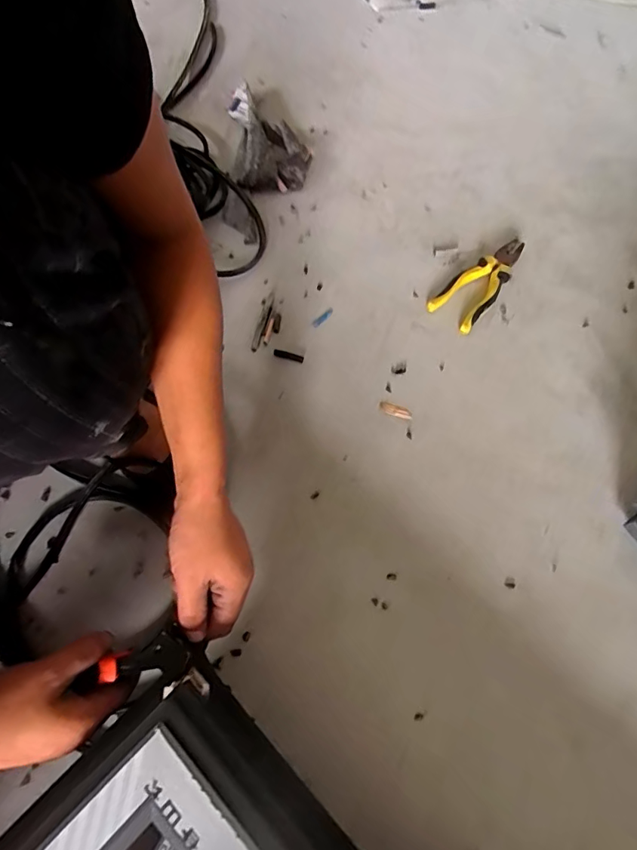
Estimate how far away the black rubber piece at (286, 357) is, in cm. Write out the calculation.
Edges: (273, 352), (304, 360)
Actual span across the view ≈ 4.3 cm
Span in pixels = √((304 - 273)² + (360 - 352)²) = 32 px
Focal length ≈ 470 px
Depth = focal length · actual span / span in pixels = 470 · 4.3 / 32 = 63.2 cm
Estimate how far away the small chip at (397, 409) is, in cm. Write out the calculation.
Edges: (379, 405), (411, 416)
Actual span across the view ≈ 4.4 cm
Span in pixels = √((411 - 379)² + (416 - 405)²) = 34 px
Depth = focal length · actual span / span in pixels = 470 · 4.4 / 34 = 60.8 cm
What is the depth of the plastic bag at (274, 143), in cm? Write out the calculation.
Edges: (247, 84), (247, 190)
Actual span across the view ≈ 17.5 cm
Span in pixels = 190 - 84 = 106 px
Depth = focal length · actual span / span in pixels = 470 · 17.5 / 106 = 77.6 cm
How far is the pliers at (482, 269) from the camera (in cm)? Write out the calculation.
Edges: (524, 245), (458, 326)
Actual span across the view ≈ 15.4 cm
Span in pixels = √((524 - 458)² + (326 - 245)²) = 104 px
Depth = focal length · actual span / span in pixels = 470 · 15.4 / 104 = 69.6 cm
